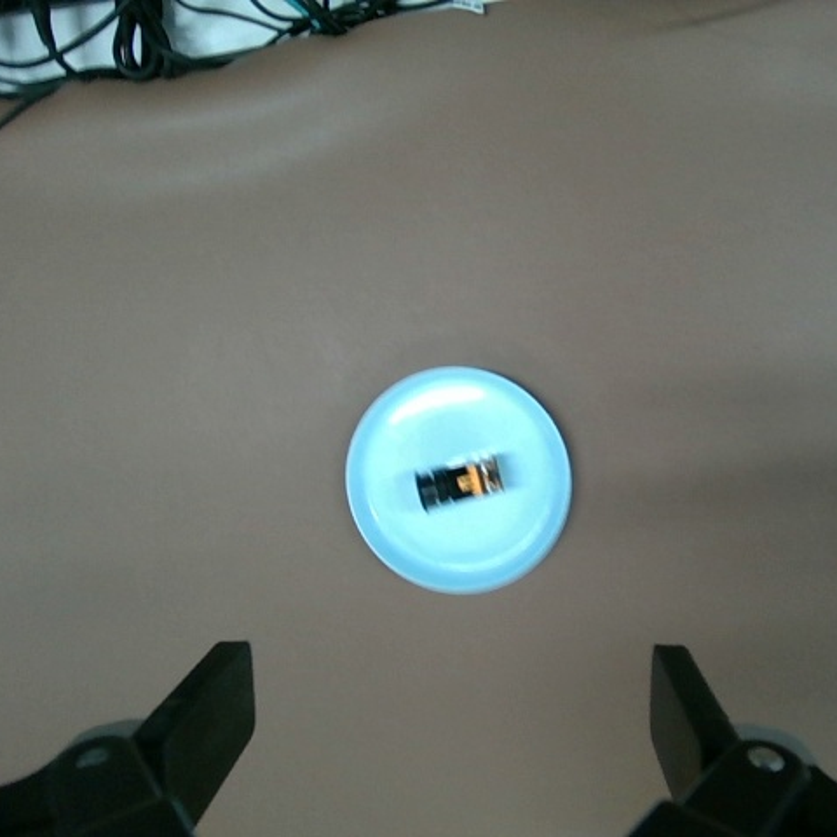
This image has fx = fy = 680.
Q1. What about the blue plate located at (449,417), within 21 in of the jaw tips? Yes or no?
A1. yes

